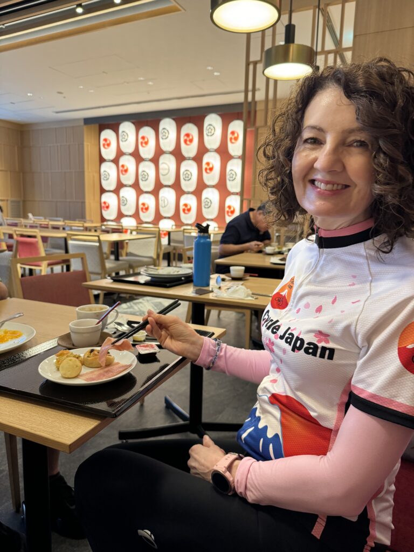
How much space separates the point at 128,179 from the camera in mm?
10367

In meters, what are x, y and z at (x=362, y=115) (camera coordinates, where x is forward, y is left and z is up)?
(0.67, -0.28, 0.29)

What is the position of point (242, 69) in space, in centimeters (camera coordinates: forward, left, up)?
(640, -61, 350)

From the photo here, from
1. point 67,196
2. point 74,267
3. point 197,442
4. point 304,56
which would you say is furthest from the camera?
point 67,196

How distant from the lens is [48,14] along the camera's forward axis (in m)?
4.92

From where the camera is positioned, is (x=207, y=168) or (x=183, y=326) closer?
(x=183, y=326)

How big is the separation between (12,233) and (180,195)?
4.98 m

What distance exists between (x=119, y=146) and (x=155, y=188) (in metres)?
1.51

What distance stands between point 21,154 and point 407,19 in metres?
11.8

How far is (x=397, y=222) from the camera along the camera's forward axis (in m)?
0.69

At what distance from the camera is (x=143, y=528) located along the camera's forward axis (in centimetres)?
74

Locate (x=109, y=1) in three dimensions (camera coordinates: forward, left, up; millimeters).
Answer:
(4461, 1152, 3251)

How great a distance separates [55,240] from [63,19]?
2977mm

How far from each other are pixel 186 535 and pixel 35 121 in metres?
12.9

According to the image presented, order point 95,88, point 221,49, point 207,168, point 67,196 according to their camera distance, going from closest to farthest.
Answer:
1. point 221,49
2. point 95,88
3. point 207,168
4. point 67,196

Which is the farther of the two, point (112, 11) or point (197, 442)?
point (112, 11)

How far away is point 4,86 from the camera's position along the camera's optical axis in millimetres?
7793

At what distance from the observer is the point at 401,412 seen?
0.55m

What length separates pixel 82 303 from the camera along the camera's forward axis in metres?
2.04

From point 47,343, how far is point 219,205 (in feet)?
28.9

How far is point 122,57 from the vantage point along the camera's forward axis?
19.4ft

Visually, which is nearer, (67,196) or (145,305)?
(145,305)

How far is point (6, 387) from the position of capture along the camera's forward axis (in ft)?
2.67
